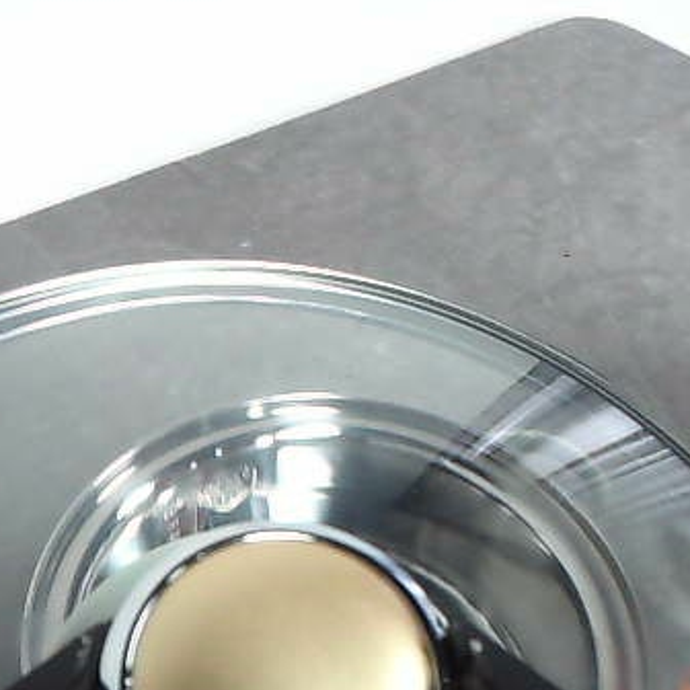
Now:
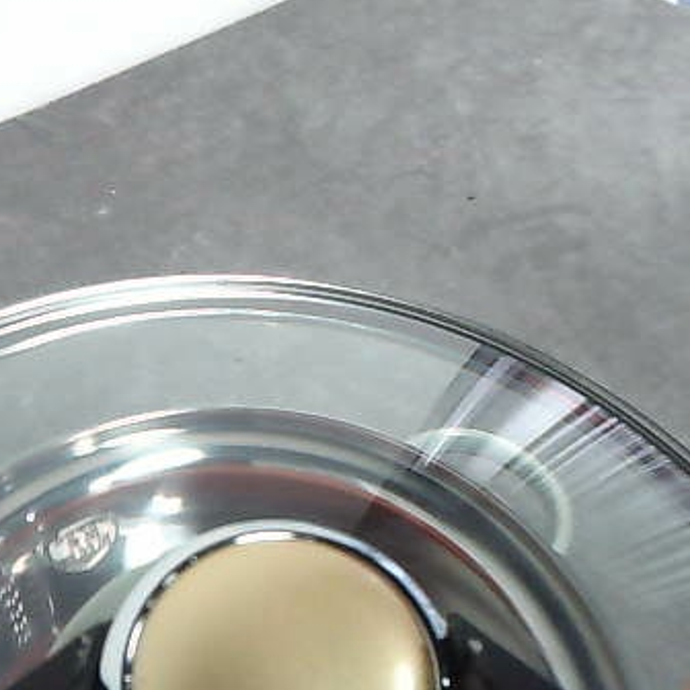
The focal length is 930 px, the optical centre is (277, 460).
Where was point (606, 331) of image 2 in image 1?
[676, 378]
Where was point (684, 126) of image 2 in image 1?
out of view
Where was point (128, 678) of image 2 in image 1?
moved
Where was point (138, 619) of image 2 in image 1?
moved
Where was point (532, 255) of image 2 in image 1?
[616, 308]
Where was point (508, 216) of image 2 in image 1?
[597, 273]
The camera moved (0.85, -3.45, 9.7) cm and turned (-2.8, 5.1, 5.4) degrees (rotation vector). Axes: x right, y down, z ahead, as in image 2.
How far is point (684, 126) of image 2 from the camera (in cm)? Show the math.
In image 1: out of view, so can't triangulate
Estimated depth: about 71.8 cm
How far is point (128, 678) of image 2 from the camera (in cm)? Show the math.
In image 1: it moved, so can't triangulate
Estimated depth: about 10.9 cm
